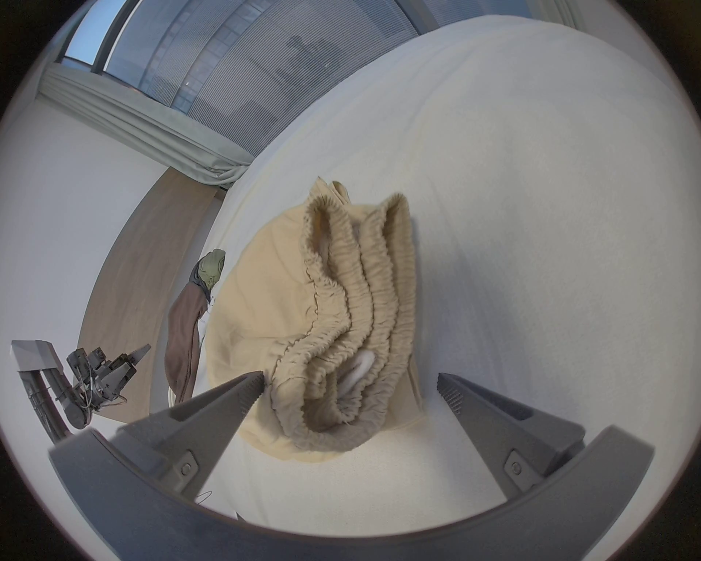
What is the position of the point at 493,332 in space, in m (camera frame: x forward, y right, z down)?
(0.075, 0.069, 0.025)

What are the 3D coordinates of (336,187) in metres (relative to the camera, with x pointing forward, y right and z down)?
(0.194, -0.015, -0.102)

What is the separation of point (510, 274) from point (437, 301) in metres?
0.042

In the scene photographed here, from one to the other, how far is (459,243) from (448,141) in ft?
0.336

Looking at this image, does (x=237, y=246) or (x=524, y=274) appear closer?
(x=524, y=274)

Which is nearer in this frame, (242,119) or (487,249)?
(487,249)

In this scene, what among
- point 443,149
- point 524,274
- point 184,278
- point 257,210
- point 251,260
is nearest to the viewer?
point 524,274

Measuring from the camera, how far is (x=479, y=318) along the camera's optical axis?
8.2cm

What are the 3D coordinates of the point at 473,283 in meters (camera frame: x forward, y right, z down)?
(0.089, 0.065, 0.002)

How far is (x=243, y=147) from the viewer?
3.353 feet

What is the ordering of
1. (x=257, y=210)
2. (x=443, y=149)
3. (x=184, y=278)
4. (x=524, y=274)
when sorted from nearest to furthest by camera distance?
(x=524, y=274), (x=443, y=149), (x=257, y=210), (x=184, y=278)

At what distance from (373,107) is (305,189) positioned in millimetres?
185

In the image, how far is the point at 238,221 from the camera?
497 millimetres

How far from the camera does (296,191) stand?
0.285 meters

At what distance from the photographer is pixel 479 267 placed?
9.0 cm

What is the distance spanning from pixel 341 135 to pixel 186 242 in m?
1.079

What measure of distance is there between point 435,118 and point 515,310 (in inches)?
7.71

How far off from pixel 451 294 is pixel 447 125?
16.0 cm

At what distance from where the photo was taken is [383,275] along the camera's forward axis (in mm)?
97

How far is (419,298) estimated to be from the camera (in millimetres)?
107

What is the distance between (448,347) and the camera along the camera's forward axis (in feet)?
0.287

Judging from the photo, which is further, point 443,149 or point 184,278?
point 184,278

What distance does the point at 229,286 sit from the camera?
185 millimetres
